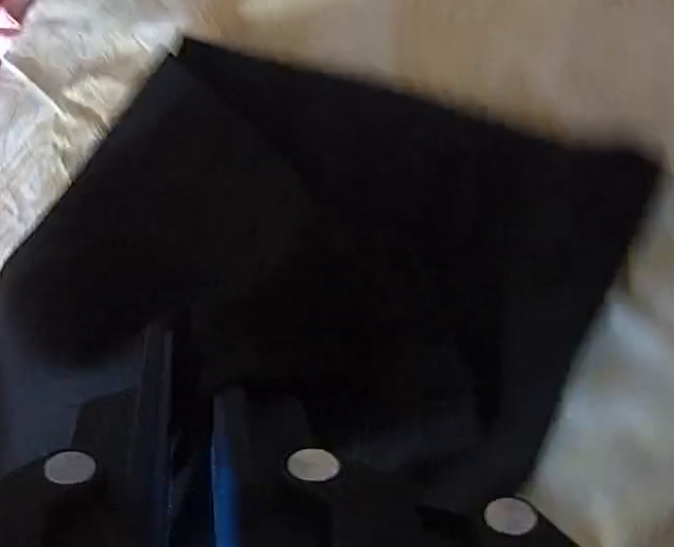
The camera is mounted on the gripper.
Q: I'd like to know the distance between the spot at pixel (410, 251) and the pants at pixel (397, 233).
A: I'd say 0.6 centimetres.
Q: distance from camera to the pants at pixel (397, 233)?
A: Roughly 14.0 centimetres from the viewpoint.
Q: distance camera the spot at pixel (100, 533)
A: Roughly 6.8 centimetres from the viewpoint.
Q: I'd like the distance from the camera to the spot at pixel (105, 470).
A: About 7.7 centimetres.
Q: dist the spot at pixel (162, 32) to the spot at pixel (467, 414)?
A: I'd say 19.7 centimetres.
